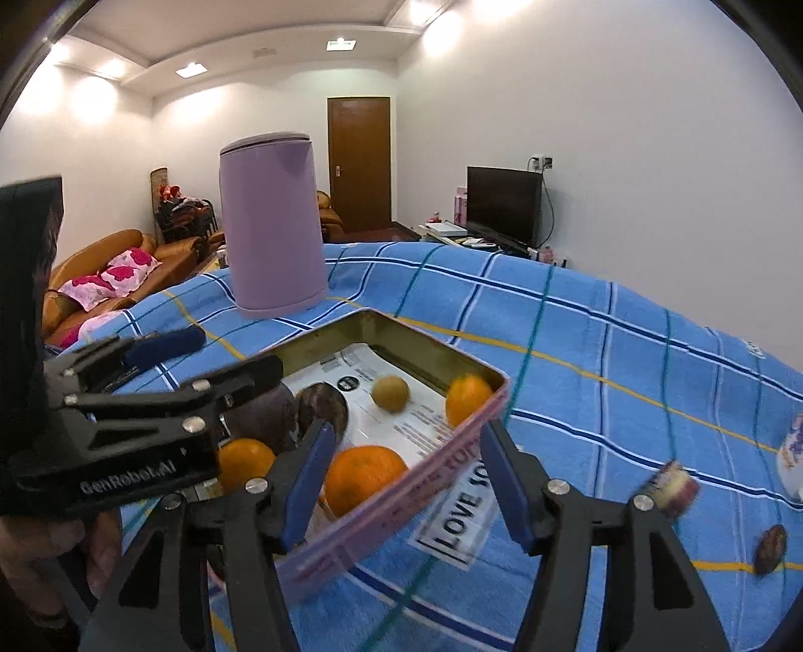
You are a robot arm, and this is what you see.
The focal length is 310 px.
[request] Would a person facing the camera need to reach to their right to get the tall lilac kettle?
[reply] Yes.
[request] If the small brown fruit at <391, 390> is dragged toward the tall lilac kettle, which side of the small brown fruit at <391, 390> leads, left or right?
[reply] Left.
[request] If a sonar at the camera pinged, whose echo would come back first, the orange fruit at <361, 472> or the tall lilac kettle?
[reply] The orange fruit.
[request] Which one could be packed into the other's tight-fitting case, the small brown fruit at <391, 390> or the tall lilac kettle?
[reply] The small brown fruit.
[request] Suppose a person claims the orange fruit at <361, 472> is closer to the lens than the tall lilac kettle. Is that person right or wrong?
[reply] Right.
